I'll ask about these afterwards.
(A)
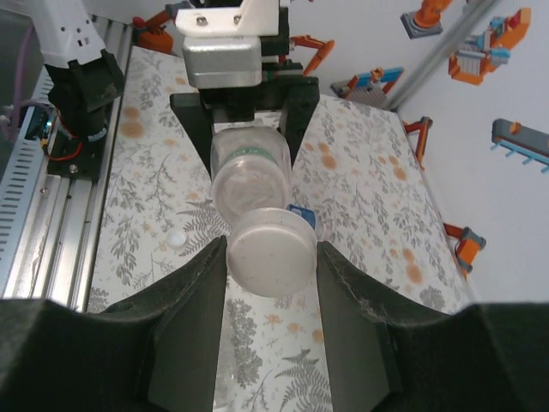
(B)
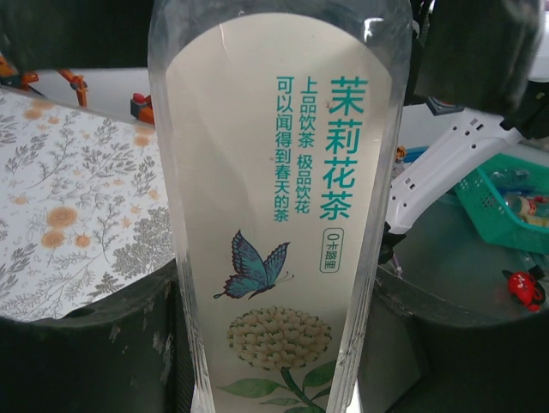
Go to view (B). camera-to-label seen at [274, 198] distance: 0.073 m
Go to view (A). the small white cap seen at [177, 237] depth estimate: 0.528 m
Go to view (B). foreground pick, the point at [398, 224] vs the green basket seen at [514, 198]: the point at [398, 224]
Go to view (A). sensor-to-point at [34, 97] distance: 0.558 m
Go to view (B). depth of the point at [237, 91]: 0.064 m
